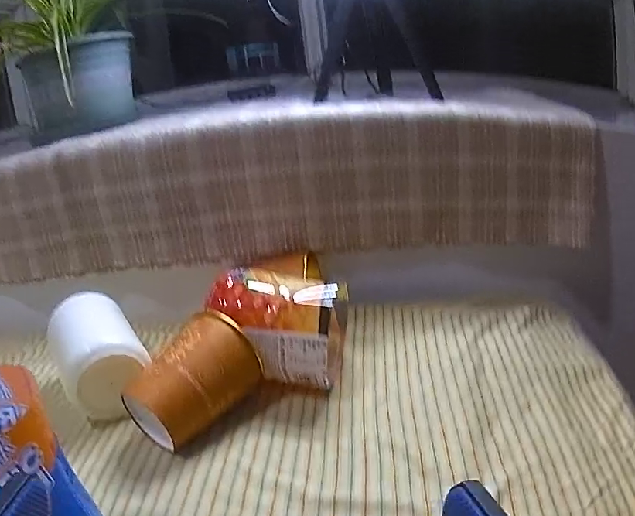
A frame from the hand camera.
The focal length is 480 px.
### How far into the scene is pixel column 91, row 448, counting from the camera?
around 11.8 in

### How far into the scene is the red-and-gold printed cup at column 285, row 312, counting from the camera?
around 13.0 in

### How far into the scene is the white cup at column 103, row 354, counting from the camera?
around 12.0 in

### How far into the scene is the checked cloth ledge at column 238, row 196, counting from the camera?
around 16.9 in

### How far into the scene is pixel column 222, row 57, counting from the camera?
around 43.9 in

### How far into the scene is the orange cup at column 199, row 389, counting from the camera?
around 11.6 in

